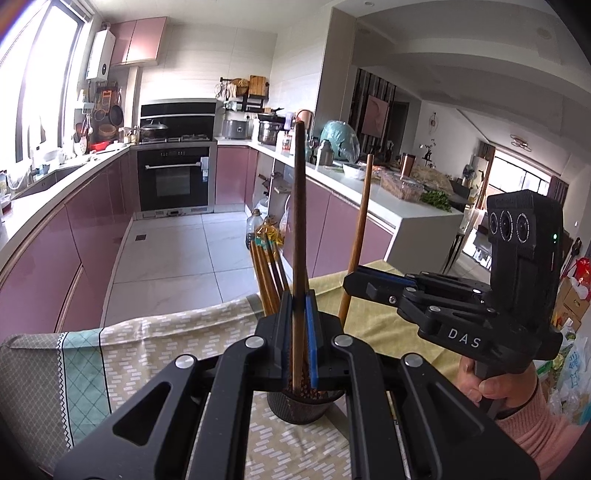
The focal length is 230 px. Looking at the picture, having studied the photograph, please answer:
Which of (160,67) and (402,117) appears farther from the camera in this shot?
(402,117)

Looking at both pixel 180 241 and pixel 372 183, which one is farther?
pixel 180 241

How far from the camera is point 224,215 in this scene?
2.395 meters

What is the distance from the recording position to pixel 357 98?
9.795ft

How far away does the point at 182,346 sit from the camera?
284mm

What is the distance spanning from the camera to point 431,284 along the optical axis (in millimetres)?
152

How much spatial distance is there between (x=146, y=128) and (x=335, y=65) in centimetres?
190.4

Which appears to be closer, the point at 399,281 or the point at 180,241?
the point at 399,281

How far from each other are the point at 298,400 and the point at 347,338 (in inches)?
5.67

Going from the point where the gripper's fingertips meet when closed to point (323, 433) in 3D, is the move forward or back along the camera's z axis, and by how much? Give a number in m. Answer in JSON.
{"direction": "forward", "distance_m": 0.076}

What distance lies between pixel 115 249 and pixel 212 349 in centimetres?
162.6

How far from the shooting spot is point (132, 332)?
262 millimetres

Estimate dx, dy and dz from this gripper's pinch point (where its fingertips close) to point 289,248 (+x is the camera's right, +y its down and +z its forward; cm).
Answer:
(-5.0, 2.7, 146.3)

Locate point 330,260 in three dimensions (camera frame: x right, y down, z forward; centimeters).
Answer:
(16.8, 10.7, 113.2)

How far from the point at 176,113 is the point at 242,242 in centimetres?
164.7

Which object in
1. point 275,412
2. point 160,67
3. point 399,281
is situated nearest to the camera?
point 399,281

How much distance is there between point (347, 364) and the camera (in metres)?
0.071

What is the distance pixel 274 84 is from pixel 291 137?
1.103m

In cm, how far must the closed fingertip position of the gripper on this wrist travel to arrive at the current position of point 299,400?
12.1

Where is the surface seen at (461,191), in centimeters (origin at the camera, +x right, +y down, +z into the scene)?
(206.3, -60.1, 225.4)

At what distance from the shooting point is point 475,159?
467.4cm

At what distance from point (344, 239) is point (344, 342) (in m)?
0.954

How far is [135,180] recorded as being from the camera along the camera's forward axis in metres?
1.773

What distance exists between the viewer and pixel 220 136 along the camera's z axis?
2.350 meters

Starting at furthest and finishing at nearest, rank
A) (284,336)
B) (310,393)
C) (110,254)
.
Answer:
(110,254), (310,393), (284,336)

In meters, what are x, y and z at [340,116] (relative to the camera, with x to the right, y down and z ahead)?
(0.376, -1.052, 1.727)

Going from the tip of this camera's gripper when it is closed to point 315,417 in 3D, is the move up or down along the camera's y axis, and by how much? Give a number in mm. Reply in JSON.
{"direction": "down", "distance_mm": 181}
